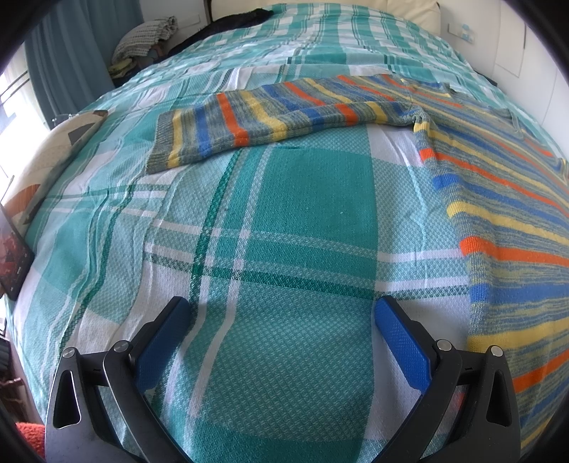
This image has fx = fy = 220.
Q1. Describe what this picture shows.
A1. Two dark gripper fingers reach over a bed with a teal and white sheet and a multicoloured blanket lying across it.

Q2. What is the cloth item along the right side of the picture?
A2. A striped blanket

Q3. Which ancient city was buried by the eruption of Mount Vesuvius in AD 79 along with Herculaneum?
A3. Pompeii was buried along with Herculaneum.

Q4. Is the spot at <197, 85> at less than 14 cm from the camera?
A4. No.

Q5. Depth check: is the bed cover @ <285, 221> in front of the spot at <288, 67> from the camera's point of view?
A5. Yes.

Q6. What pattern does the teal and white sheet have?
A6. Plaid checks

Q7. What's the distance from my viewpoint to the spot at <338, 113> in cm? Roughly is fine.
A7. Estimated at 15 cm.

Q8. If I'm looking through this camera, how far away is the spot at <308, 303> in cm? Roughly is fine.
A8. 9 cm.

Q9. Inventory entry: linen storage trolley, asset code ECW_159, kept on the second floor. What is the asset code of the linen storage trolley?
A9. The linen storage trolley's asset code is ECW_159.

